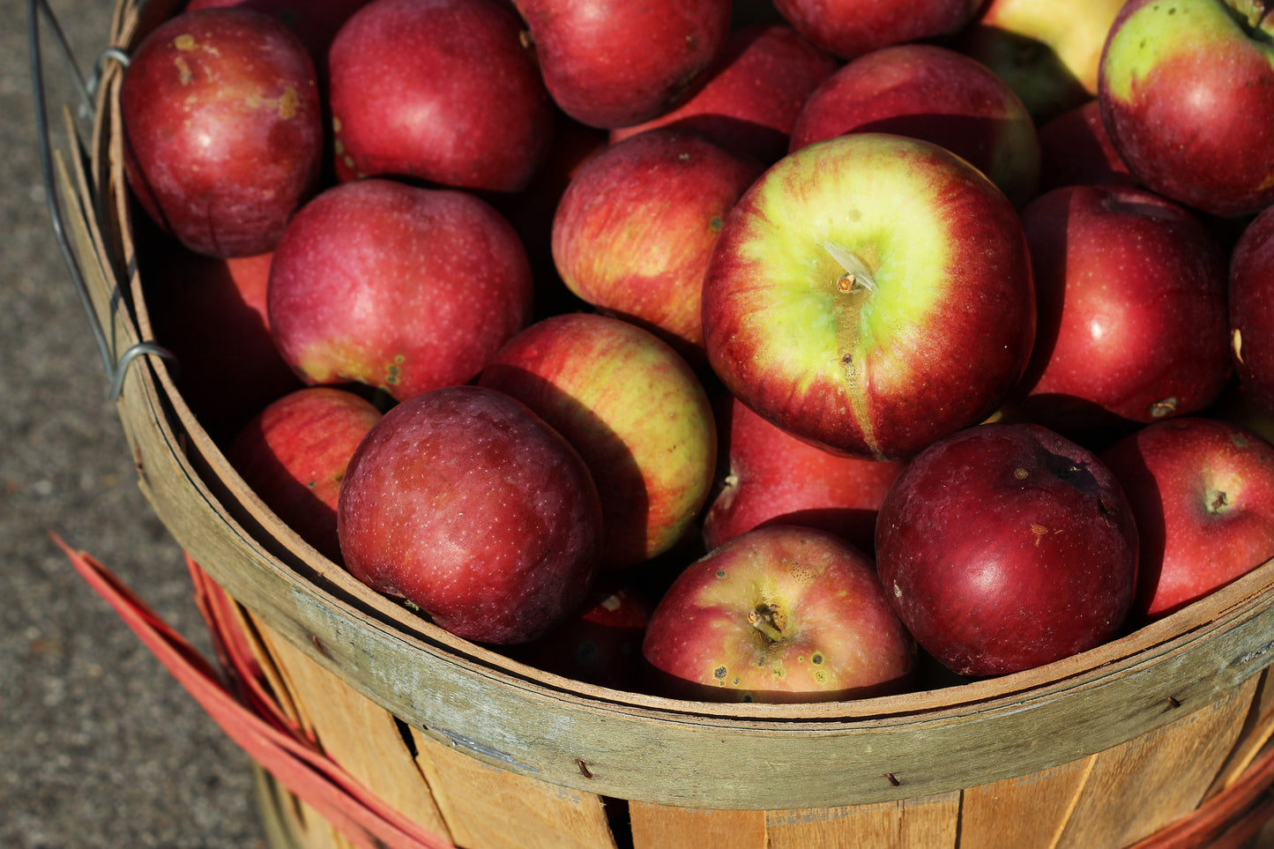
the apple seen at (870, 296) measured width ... 8.0 cm.
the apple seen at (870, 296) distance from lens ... 36.9 cm.
